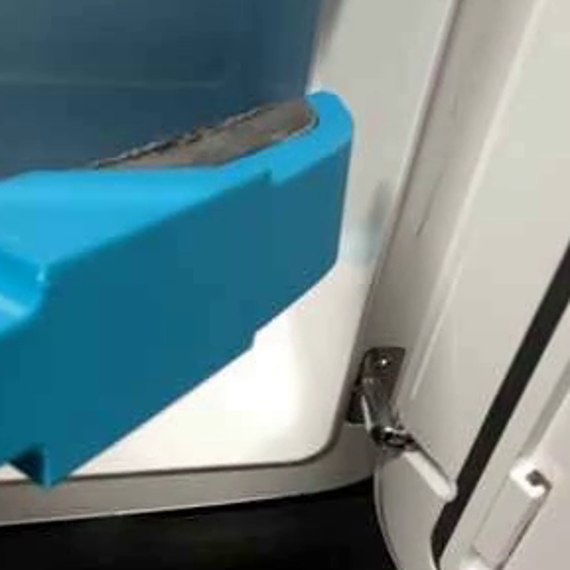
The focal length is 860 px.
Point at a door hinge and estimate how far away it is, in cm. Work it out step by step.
Pixel: (381, 363)
Endpoints: (373, 348), (384, 446)
Size in the image = sqrt((384 - 373)**2 + (446 - 348)**2) = 99 px
True size ~ 2.7 cm
Depth = focal length * true size / size in the image = 860 * 2.7 / 99 = 23.5 cm
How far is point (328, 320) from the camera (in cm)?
26.1
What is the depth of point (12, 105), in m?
0.390
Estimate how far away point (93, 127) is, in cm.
38.9
